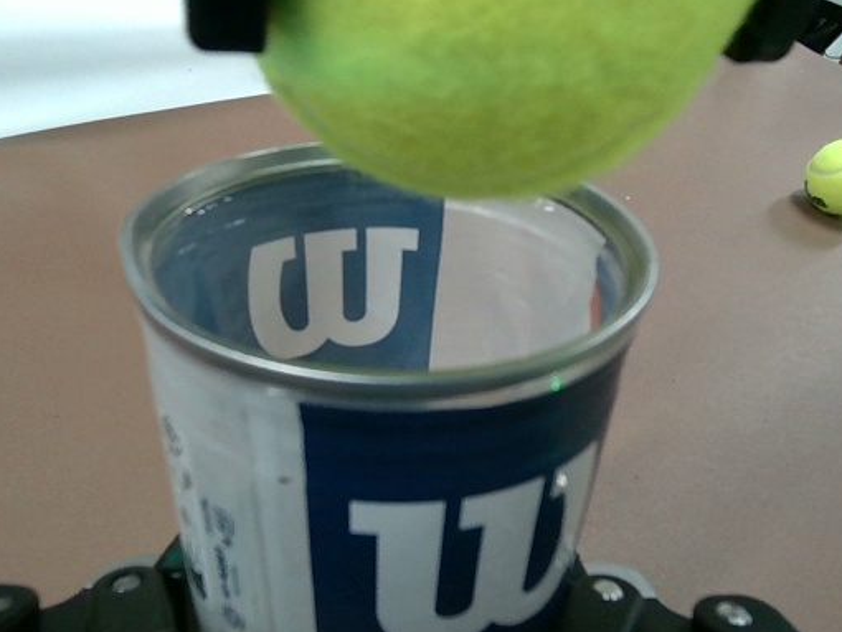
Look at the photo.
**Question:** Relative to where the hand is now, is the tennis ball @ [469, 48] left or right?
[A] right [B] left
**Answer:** A

